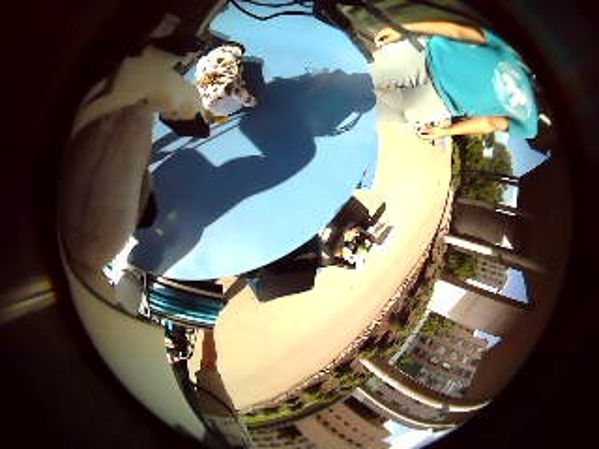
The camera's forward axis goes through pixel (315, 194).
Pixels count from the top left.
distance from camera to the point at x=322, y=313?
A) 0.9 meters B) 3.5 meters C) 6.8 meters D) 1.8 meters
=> D)
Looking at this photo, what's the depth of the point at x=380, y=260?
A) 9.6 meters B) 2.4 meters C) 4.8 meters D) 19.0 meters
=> B)
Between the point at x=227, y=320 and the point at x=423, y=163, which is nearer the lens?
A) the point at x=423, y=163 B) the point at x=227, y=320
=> B)
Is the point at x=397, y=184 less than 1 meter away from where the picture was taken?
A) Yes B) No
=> B)
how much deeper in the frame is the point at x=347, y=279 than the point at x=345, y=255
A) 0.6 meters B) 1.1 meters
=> A)
